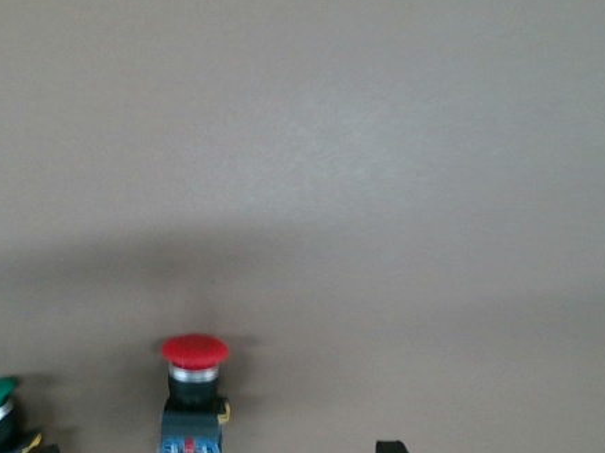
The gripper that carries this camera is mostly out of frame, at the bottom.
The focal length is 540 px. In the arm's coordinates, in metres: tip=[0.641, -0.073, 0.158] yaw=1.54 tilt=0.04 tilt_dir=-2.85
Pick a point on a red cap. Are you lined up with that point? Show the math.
Red cap: pixel (190, 351)
Going straight down, the gripper lands at: (237, 334)
Offset right in the image: about -0.026 m
Offset up in the image: about -0.005 m
Image right, in the arm's axes = (cos(yaw), sin(yaw)) = (cos(1.54), sin(1.54)) = (0.031, 1.000)
Image up, in the arm's axes = (-sin(yaw), cos(yaw)) = (-1.000, 0.031)
Move = offset right * image right + offset up * image up = -0.026 * (0.031, 1.000) + (-0.005) * (-1.000, 0.031) = (0.004, -0.026) m
Goal = tip + move = (0.641, -0.073) + (0.004, -0.026) = (0.645, -0.099) m
Length of the move = sqrt(0.004^2 + (-0.026)^2) = 0.026 m
Lined up (within 0.02 m)? 0.026 >= 0.02, so no
